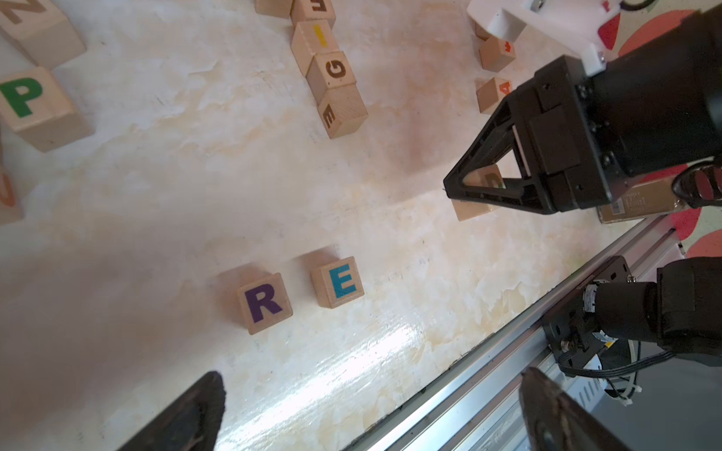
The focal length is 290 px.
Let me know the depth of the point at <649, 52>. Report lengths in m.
Approx. 0.120 m

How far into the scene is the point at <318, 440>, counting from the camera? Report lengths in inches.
Approx. 8.7 in

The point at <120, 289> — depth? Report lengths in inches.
Approx. 7.5 in

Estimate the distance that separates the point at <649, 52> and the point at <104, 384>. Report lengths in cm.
Approx. 32.4 cm

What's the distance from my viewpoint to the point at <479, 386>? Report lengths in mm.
Approx. 289 mm

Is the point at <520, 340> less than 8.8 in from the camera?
Nope

